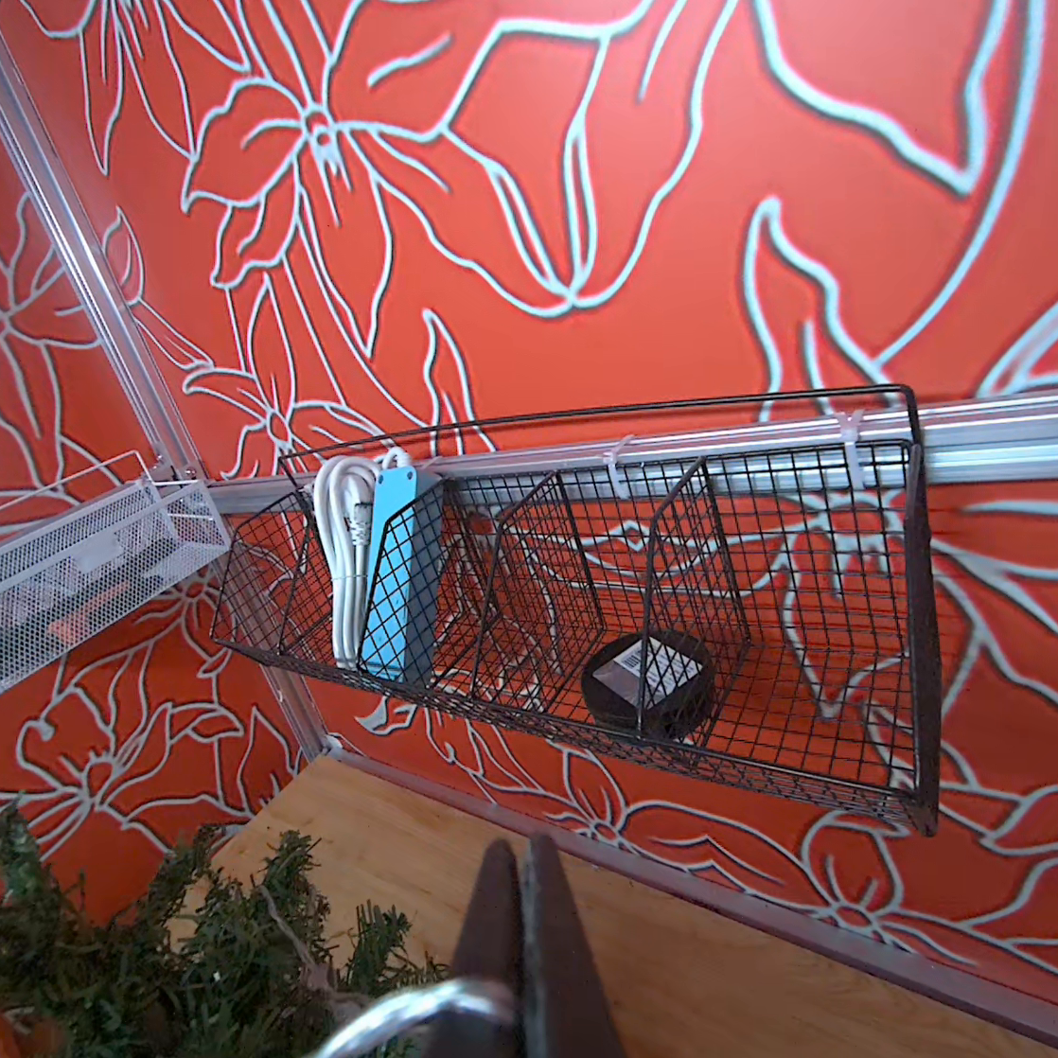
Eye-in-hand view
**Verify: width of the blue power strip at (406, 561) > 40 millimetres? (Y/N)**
Y

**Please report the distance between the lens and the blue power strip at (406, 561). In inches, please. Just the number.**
18.9

